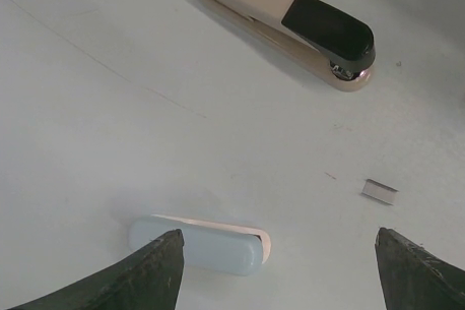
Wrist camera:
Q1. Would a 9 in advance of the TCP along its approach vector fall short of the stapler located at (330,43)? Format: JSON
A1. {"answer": false}

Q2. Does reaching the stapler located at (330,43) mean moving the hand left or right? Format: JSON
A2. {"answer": "right"}

